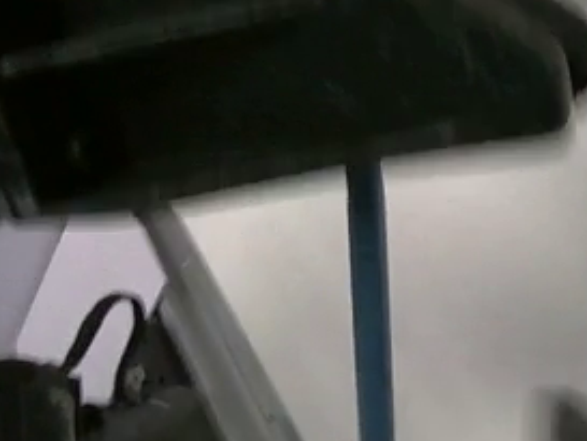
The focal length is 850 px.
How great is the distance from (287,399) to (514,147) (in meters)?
0.371

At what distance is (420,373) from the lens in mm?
385

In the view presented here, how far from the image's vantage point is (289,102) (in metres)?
0.124

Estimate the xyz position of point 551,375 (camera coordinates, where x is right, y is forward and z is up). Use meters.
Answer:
(0.102, 0.322, -0.061)

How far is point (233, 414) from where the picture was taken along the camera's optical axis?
506mm

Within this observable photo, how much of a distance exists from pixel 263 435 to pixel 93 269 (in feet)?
0.941

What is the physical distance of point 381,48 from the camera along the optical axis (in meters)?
0.116

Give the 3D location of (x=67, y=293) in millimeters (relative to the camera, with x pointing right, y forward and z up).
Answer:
(-190, 748, -64)

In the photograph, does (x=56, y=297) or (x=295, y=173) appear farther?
(x=56, y=297)

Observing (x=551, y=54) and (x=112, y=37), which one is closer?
(x=551, y=54)

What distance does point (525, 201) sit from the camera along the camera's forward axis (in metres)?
0.353

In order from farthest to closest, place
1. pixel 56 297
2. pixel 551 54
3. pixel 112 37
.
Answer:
pixel 56 297
pixel 112 37
pixel 551 54

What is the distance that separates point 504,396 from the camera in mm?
340

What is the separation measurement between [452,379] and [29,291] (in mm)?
536

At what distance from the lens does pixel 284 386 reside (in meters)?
0.471

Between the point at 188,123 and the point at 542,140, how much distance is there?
53 millimetres

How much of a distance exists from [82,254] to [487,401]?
468 mm

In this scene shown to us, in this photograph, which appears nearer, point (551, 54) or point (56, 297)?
point (551, 54)

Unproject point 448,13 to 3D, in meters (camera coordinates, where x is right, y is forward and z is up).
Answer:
(0.020, 0.110, 0.027)

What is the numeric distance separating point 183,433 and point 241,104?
0.052m

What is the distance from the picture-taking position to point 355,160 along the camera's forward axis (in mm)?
123

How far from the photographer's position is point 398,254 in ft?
1.356

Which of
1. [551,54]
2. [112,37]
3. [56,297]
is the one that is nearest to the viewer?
[551,54]
